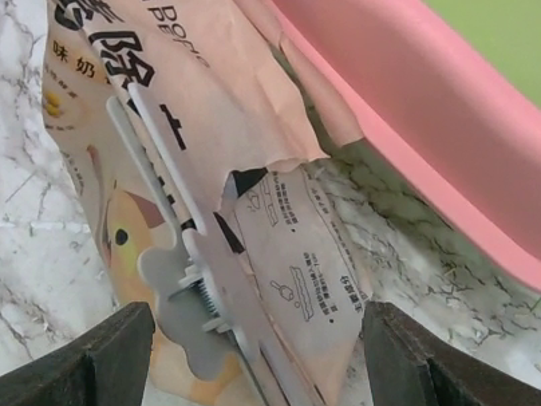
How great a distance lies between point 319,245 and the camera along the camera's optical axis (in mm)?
240

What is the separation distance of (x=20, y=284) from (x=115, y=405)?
0.29m

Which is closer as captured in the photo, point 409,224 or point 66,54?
point 66,54

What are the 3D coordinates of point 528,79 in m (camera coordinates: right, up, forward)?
(0.161, 0.077, 0.331)

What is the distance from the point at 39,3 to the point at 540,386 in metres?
0.45

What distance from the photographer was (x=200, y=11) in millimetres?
231

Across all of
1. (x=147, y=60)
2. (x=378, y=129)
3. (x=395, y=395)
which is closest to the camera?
(x=395, y=395)

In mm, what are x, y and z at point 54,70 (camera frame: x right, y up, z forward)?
(-93, 57, 233)

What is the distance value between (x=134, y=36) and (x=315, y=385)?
15.2cm

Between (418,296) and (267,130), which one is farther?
(418,296)

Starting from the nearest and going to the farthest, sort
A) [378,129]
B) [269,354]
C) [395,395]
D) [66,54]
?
[395,395] < [269,354] < [66,54] < [378,129]

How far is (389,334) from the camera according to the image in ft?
0.38

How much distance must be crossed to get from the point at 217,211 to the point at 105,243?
0.305ft

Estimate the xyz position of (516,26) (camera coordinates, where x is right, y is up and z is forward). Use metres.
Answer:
(0.158, 0.113, 0.343)

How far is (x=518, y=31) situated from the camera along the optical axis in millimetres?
342

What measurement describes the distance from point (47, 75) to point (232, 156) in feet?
0.32

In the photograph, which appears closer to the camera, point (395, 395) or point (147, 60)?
point (395, 395)

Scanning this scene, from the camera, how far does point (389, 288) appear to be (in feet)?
1.04

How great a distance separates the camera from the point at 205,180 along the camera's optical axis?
19.3 cm

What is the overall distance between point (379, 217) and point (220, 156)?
157 millimetres

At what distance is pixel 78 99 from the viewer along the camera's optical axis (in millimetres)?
238

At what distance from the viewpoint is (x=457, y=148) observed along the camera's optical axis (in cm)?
22.0

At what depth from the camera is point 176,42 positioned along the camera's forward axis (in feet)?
0.70
